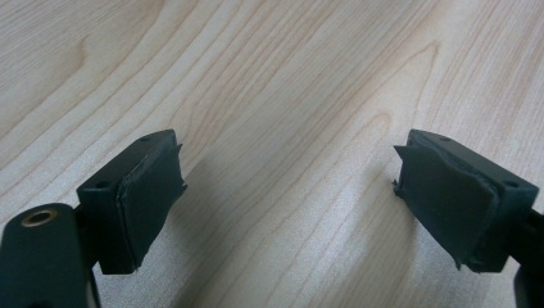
the spot at pixel (161, 146) observed depth (centimetres): 8.2
the spot at pixel (475, 266) vs the spot at pixel (490, 109) nearer camera: spot at pixel (475, 266)
the spot at pixel (187, 202) camera range (centimetres): 10.3
the spot at pixel (393, 222) range from camera (centimetres): 10.2
range to the spot at pixel (163, 91) (centimetres): 12.1
the spot at pixel (371, 12) depth value (centimetres): 14.2
